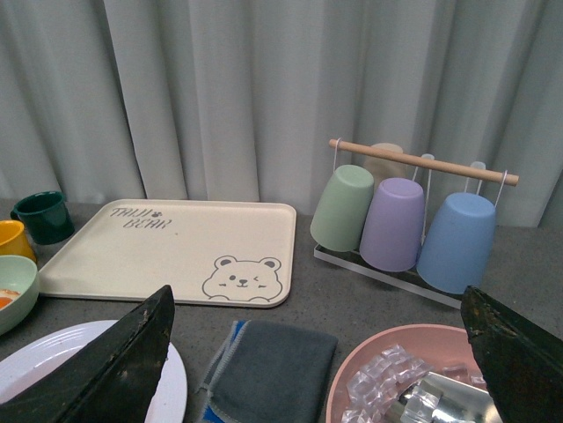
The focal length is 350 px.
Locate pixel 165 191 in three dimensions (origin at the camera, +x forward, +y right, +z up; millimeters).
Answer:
(701, -232, 48)

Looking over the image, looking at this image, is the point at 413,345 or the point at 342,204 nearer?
the point at 413,345

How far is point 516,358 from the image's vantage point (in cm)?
7.9

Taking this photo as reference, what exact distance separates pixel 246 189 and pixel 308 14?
0.32 m

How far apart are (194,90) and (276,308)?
15.23 inches

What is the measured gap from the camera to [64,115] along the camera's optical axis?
2.100ft

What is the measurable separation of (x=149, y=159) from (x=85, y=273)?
0.23m

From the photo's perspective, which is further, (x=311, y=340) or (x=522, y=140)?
(x=522, y=140)

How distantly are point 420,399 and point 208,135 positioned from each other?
500 mm

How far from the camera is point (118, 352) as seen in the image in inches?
2.84

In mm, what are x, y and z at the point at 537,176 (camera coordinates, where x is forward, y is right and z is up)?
(603, 444, 68)

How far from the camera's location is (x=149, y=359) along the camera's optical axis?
3.32 inches

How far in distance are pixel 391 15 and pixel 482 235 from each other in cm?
35.6

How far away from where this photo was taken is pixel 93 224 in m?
0.66

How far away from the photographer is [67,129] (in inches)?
26.02

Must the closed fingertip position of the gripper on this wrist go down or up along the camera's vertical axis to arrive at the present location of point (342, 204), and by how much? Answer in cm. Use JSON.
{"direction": "up", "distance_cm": 3.7}

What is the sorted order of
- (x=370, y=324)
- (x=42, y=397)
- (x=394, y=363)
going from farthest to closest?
(x=370, y=324) > (x=394, y=363) > (x=42, y=397)

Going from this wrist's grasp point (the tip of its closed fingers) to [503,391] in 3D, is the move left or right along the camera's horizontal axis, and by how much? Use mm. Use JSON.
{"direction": "right", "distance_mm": 46}

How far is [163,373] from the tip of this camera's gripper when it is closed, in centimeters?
31.9

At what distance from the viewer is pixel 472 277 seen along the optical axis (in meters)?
0.41

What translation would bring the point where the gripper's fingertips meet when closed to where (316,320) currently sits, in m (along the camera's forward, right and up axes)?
(0.357, 0.037, -0.114)

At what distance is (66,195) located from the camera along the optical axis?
29.69 inches

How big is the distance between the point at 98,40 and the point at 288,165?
37.1 centimetres

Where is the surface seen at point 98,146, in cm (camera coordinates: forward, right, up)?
(65.4, -34.3, 13.0)

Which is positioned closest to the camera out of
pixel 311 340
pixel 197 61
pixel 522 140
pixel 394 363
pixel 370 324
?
pixel 394 363

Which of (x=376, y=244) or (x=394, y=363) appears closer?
(x=394, y=363)

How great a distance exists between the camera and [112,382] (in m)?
0.07
